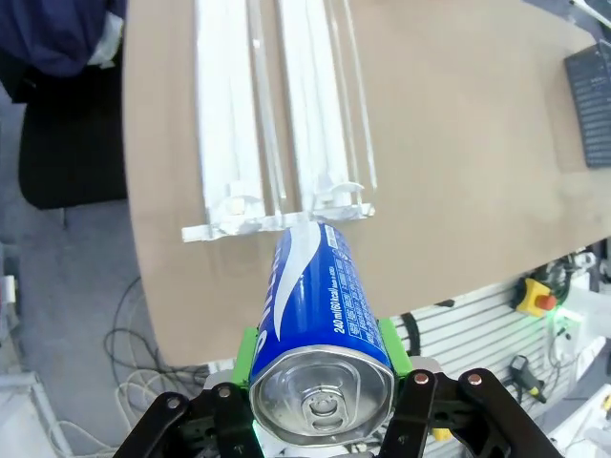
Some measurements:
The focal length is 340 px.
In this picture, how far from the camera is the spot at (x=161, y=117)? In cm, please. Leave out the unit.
38.2
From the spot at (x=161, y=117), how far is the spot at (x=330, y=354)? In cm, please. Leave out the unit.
39.1
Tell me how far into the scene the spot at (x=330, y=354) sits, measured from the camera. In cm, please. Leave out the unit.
10.2
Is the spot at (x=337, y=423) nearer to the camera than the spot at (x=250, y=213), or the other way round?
spot at (x=337, y=423)
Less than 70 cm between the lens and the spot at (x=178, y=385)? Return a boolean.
false
